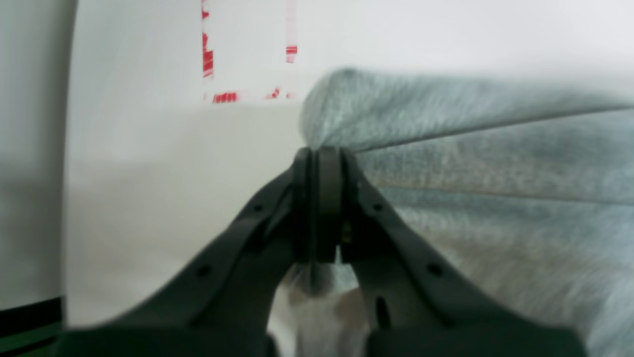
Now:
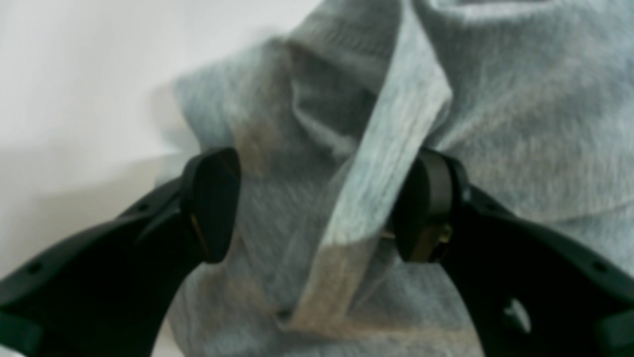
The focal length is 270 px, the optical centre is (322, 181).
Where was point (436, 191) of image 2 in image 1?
moved
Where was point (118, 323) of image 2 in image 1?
on the gripper
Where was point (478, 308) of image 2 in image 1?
on the gripper
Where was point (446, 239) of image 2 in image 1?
on the gripper
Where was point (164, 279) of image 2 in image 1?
on the gripper
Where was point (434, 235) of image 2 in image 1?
on the gripper
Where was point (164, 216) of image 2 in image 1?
on the gripper
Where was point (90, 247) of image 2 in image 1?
on the gripper
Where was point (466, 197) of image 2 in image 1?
on the gripper
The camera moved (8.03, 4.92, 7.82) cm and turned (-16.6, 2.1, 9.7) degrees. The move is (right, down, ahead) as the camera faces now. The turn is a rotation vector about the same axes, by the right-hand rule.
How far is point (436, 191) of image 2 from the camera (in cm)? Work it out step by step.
In image 1: it moved, so can't triangulate
Estimated depth ≈ 7.1 cm
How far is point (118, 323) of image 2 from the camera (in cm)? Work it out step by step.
In image 1: it moves with the camera, so can't triangulate
Estimated depth ≈ 6.0 cm
